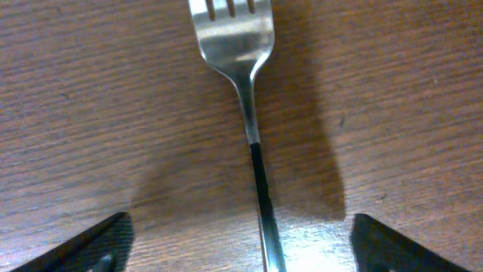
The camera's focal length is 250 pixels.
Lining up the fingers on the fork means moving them 0 centimetres to the left and 7 centimetres up.
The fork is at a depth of 8 centimetres.
